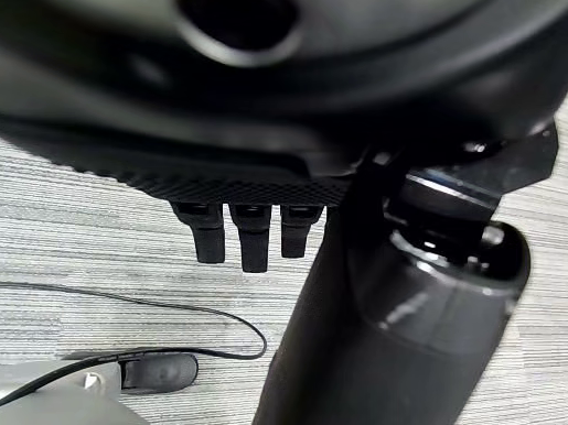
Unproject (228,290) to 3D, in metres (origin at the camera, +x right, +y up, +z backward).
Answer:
(-0.104, -0.148, -0.627)

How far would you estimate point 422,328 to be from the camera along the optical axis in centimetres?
5.9

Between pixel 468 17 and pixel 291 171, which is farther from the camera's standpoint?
pixel 291 171

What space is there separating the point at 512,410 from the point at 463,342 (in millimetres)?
983

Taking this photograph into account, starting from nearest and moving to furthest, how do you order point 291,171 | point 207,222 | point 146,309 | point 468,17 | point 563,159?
point 468,17
point 291,171
point 207,222
point 146,309
point 563,159

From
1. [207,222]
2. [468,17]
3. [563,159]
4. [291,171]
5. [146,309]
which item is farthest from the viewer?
[563,159]

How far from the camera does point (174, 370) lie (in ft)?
1.785

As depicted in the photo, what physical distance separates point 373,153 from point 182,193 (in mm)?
50

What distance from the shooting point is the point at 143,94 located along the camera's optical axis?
5.4cm

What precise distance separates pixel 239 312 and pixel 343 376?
0.585m

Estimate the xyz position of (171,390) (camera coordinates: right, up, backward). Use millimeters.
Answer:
(-188, -298, -545)

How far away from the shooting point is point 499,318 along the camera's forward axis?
59 mm

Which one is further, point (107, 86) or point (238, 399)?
point (238, 399)

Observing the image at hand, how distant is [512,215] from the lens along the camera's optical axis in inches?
34.33

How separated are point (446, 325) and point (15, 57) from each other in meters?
0.079

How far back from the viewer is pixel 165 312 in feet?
1.933

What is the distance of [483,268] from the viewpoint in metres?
0.062

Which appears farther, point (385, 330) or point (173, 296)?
point (173, 296)

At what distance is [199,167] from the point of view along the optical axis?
0.069 meters

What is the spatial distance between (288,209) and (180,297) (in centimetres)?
52.3

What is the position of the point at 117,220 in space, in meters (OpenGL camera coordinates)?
(-0.290, -0.016, -0.603)

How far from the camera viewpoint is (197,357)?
0.583 meters

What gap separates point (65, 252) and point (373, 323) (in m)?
0.637
